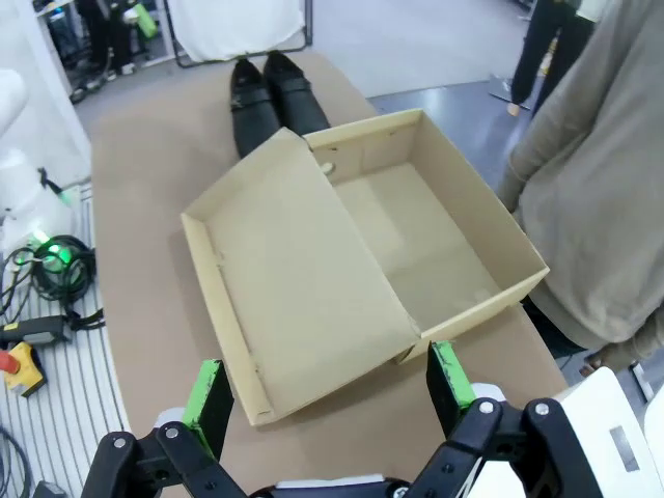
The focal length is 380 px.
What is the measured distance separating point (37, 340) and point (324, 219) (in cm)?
60.7

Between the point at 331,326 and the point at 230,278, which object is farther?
the point at 230,278

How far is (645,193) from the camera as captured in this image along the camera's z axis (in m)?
0.371

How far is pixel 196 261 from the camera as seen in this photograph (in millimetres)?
506

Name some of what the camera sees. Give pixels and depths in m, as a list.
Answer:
- shoes (266, 92): 0.630 m
- box (415, 238): 0.587 m

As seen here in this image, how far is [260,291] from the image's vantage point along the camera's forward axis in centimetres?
49.1

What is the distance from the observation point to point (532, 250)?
46.4 cm

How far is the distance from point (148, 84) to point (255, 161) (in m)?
2.348

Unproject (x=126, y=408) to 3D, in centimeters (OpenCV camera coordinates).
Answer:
(-28.1, 20.7, 43.0)

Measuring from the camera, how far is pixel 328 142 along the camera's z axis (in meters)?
0.553

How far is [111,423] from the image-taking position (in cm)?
52.9

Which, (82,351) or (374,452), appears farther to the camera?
(82,351)

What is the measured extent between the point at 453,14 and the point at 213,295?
3.923 metres

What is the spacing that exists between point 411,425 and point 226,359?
247 millimetres

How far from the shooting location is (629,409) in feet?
1.050

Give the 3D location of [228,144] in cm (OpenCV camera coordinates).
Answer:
(-19.9, -21.4, 68.0)

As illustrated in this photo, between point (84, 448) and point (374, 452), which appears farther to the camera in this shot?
point (84, 448)

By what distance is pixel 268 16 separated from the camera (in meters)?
2.308
